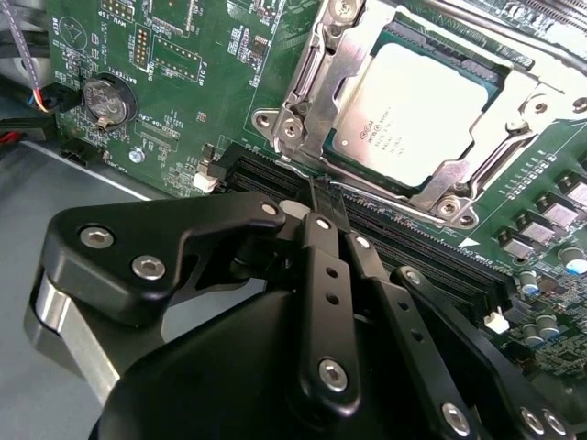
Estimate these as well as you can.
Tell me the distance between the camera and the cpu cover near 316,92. I'd estimate 0.128 meters.
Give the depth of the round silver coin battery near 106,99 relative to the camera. It's roughly 0.154 meters from the lens.
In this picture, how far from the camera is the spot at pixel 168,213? The spot at pixel 168,213 sits about 0.091 meters away.
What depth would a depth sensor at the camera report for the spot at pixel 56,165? Depth: 0.179 meters.
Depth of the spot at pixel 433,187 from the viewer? Depth: 0.139 meters.
